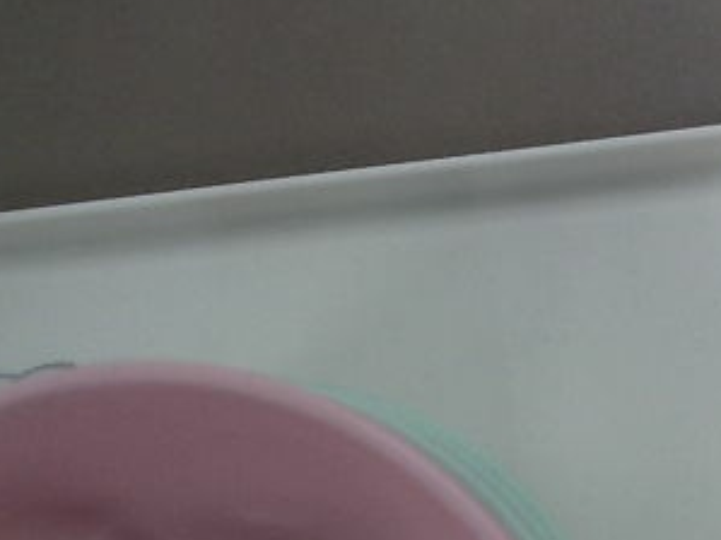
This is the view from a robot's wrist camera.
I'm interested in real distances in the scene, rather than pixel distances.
(1) Distance, the point at (647,80) to the point at (20,329)? Answer in a sentence.
Solution: The point at (647,80) and the point at (20,329) are 16.4 cm apart.
(2) Distance, the point at (599,490) to the point at (355,365)? Answer in a sentence.
Solution: The point at (599,490) and the point at (355,365) are 6.4 cm apart.
(3) Distance, the point at (444,169) to the point at (688,59)? Answer in a sentence.
Solution: The point at (444,169) and the point at (688,59) are 6.4 cm apart.
(4) What's the range from the camera to the point at (647,80)? Answer in a sentence.
Solution: The photo places the point at (647,80) at a depth of 26.0 cm.
(5) What distance is the point at (355,365) from the camera at? Answer in a sentence.
Solution: Along the camera's viewing axis, the point at (355,365) is 26.6 cm out.
